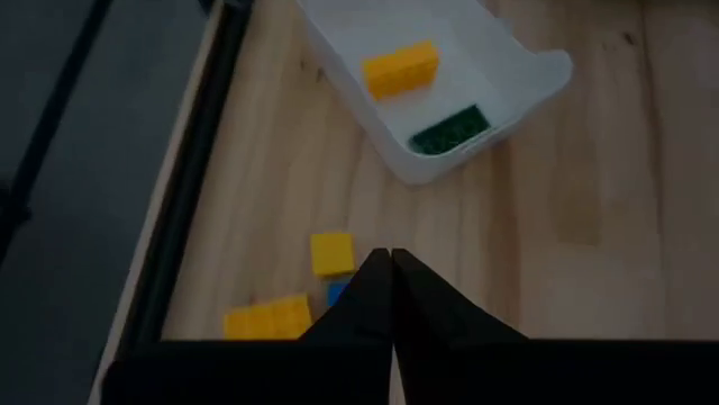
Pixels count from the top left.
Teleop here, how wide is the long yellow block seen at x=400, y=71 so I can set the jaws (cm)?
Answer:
about 3.5 cm
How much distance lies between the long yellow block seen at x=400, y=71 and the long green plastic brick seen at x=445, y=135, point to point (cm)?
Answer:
about 6.6 cm
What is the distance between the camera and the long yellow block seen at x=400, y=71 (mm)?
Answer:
about 299 mm
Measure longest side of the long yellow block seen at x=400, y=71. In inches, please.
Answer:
about 2.4 in
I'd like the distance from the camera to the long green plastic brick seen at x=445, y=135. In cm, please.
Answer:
about 28.7 cm
